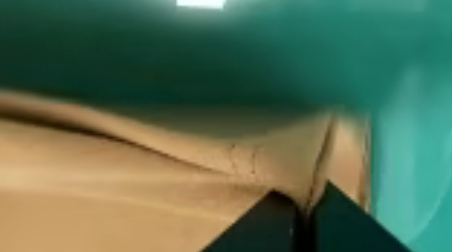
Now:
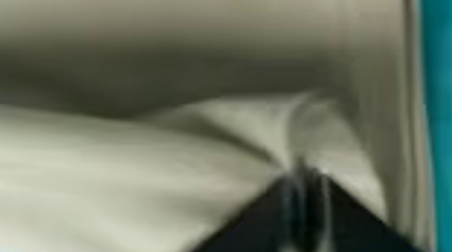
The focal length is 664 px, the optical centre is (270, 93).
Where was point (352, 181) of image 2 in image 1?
[281, 169]
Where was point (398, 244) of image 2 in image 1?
on the gripper
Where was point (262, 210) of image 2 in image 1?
on the gripper
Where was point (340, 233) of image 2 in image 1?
on the gripper
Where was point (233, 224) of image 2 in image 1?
on the gripper
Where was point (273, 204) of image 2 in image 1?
on the gripper
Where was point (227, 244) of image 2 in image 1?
on the gripper
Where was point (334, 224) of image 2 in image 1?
on the gripper
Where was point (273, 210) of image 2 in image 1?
on the gripper
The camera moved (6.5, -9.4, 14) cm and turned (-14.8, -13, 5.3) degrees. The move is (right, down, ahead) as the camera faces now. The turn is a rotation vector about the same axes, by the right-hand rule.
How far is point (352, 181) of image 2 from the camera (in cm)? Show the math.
Same point in image 1: (281, 169)
Lens distortion: small
Without the rotation = (281, 169) rotated by (14.8, 13, -5.3) degrees = (435, -13)
Parallax in y = -13 - 181 = -194 px
Pixels from centre = -13 - 93 = -106 px
Depth = (focal length * move down - pixels from centre * move ahead) / parallax = (664 * (-9.4) - (-106) * 14) / (-194) = (-6241.6 - (-1484)) / (-194) = -4757.6 / (-194) = 24.5 cm
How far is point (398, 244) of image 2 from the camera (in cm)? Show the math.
Same point in image 1: it moves with the camera, so can't triangulate
Depth by eye: about 12.3 cm
